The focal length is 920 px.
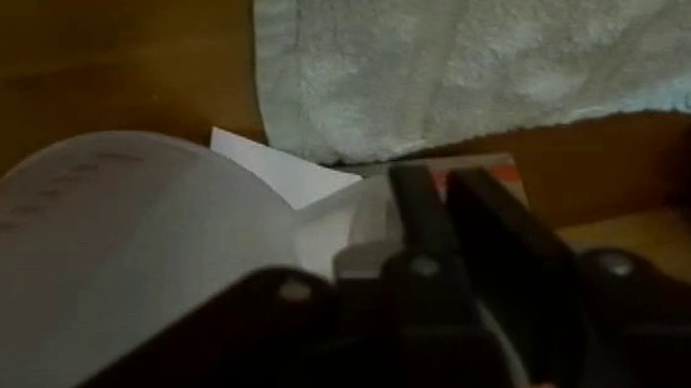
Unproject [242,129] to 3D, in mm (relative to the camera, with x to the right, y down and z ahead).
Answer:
(-42, -27, 377)

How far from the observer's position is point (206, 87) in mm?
345

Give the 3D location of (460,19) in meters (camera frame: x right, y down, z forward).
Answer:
(0.043, -0.066, 0.347)

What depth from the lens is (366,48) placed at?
1.141ft

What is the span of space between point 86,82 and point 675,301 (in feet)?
0.81

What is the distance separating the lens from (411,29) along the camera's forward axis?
0.34 m

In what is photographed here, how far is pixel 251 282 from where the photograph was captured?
4.84 inches

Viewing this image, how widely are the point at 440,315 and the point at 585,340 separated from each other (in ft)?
0.06

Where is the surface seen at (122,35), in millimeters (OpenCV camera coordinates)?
(-75, -54, 306)

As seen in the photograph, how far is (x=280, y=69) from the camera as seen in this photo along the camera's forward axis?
34.5cm

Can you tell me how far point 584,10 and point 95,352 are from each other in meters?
0.26

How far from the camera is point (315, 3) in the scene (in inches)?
12.40

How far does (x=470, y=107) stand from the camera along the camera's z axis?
409 mm

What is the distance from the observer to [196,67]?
33.3 cm

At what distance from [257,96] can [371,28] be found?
0.05 metres

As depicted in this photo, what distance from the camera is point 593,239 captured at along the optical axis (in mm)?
587

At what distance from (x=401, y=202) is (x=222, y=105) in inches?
8.42

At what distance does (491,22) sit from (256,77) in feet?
0.30
